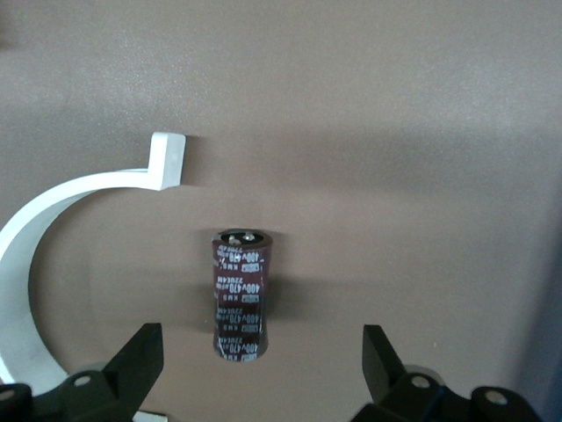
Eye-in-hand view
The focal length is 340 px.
If you stretched a string from the dark maroon electrolytic capacitor at (239, 294) straight to the surface at (82, 252), how long would it be? No need to be exact.
9 centimeters
Need to know the nearer one: the surface at (36, 212) or the surface at (139, 218).
the surface at (36, 212)
what is distance of the surface at (82, 252) to the camera
No need to be exact.
18 centimeters
Checking: how far is the dark maroon electrolytic capacitor at (239, 294) from my camera right now? No need to be exact.
16 centimeters
